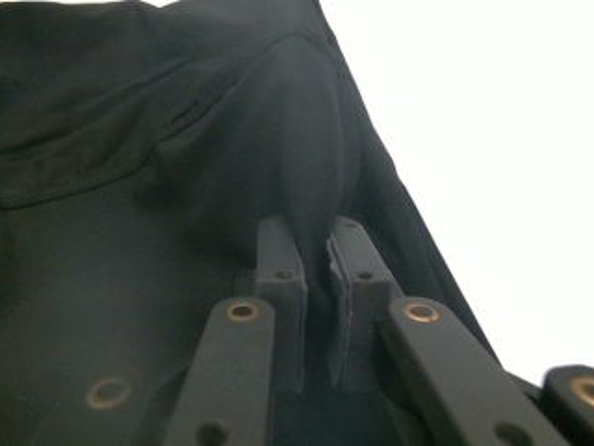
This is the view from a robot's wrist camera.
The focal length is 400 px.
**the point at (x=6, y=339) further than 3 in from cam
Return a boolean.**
true

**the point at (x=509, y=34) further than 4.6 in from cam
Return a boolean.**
true

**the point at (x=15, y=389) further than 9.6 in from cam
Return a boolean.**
false

